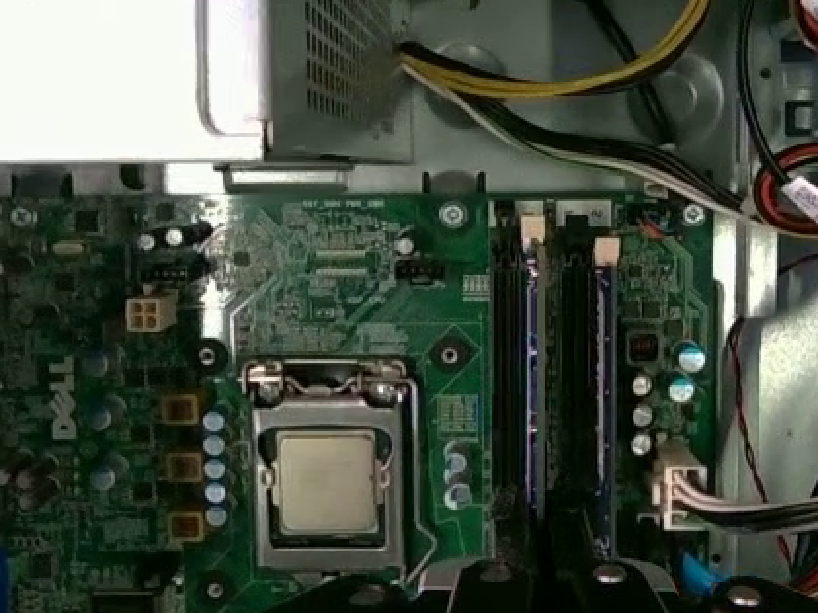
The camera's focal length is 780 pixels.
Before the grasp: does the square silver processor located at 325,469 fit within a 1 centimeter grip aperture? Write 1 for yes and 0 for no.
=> 0
